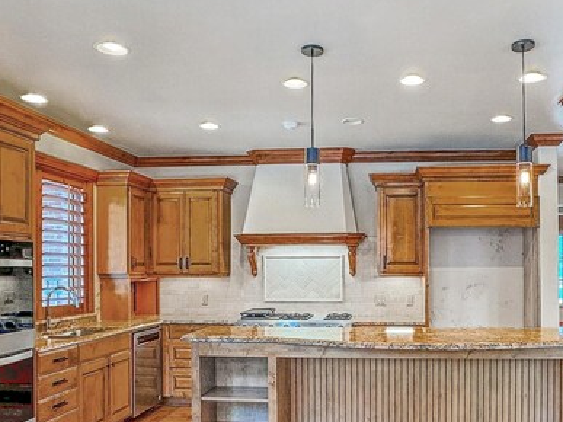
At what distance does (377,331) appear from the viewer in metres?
3.18

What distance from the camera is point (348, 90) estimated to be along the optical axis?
3863 mm

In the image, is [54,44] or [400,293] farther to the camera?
[400,293]

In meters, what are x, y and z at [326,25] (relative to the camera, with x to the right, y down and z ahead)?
(0.24, -0.95, 2.85)

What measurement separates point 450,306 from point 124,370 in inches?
131

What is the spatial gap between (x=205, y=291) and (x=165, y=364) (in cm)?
94

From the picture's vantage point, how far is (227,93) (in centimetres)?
405

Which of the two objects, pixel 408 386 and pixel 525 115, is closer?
pixel 408 386

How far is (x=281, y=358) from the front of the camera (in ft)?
9.97

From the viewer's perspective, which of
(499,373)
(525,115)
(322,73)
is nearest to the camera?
(499,373)

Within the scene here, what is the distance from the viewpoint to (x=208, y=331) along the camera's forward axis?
320 centimetres

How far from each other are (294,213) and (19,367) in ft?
10.1

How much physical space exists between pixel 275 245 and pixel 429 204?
1728mm

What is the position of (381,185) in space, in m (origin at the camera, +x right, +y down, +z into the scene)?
(1.06, -0.26, 5.56)

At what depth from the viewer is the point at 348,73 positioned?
352 cm

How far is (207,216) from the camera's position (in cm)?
600

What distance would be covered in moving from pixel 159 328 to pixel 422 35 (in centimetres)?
404

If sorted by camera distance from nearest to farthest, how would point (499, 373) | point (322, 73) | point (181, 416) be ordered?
1. point (499, 373)
2. point (322, 73)
3. point (181, 416)

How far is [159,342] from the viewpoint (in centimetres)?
563

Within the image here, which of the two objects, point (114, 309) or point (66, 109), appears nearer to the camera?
point (66, 109)

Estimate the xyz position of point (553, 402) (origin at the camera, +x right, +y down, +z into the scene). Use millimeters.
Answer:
(1599, 1124, 2889)

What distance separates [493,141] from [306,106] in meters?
2.17

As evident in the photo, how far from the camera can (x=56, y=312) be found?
16.8ft
